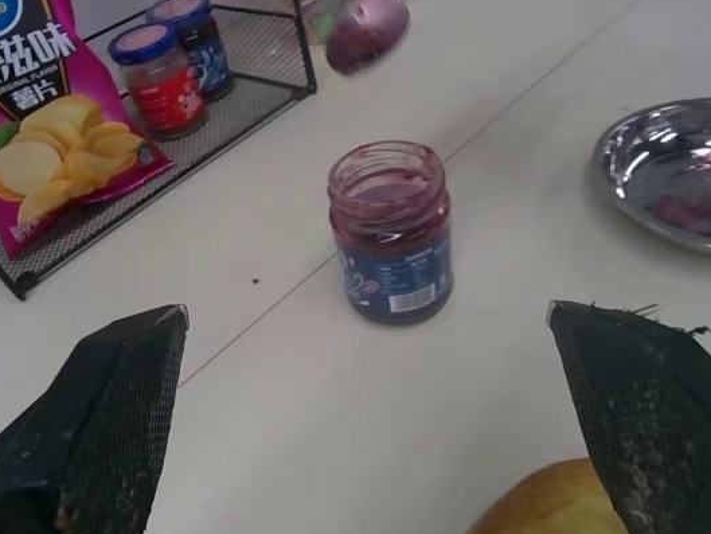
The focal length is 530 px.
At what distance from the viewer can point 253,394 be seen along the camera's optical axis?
26.3cm

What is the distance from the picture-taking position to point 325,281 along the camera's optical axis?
1.027 ft

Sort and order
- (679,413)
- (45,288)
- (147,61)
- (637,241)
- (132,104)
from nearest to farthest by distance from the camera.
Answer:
(679,413) < (637,241) < (45,288) < (147,61) < (132,104)

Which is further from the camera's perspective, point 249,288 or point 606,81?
point 606,81

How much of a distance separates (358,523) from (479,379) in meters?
0.09

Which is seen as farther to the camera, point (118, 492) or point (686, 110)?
point (686, 110)

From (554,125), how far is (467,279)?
0.542 feet

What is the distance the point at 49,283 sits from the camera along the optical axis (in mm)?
350

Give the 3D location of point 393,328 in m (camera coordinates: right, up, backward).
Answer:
(0.019, -0.032, -0.280)

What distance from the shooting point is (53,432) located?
5.9 cm

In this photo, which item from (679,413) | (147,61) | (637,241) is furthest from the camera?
(147,61)

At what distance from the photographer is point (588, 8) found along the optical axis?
52.3 cm

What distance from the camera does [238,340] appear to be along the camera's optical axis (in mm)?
290

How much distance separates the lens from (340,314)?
0.961ft

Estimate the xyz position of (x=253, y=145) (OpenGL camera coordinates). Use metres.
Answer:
(-0.084, 0.100, -0.437)

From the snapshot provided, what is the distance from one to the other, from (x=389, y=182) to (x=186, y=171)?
233 millimetres

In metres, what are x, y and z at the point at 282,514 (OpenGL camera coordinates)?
(-0.030, -0.103, -0.218)

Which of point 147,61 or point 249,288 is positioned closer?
point 249,288

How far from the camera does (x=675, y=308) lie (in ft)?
0.86

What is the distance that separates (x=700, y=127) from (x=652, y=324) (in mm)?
310

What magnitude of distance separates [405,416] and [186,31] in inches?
15.13

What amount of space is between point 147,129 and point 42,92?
144 millimetres

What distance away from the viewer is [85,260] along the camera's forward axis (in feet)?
1.19
